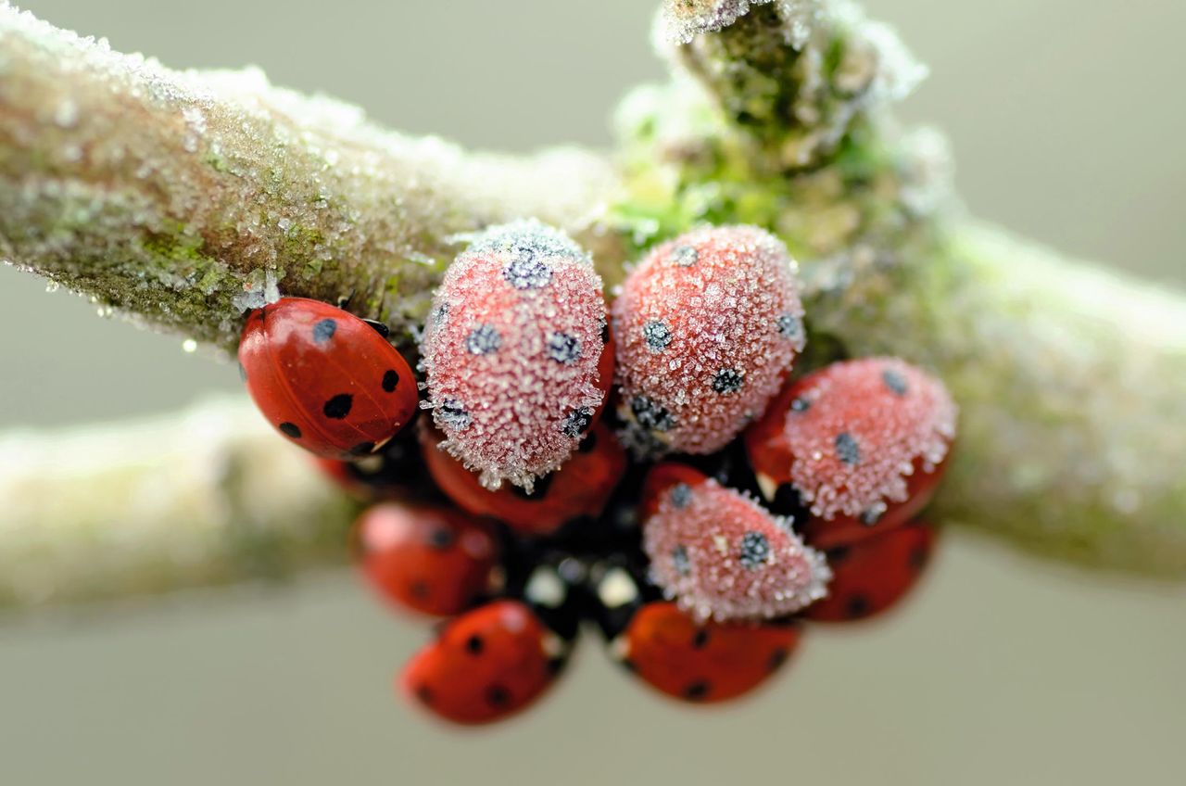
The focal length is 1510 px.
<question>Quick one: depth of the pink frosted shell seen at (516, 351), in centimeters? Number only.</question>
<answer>3.8</answer>
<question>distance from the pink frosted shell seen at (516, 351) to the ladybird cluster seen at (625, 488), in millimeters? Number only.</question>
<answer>9</answer>
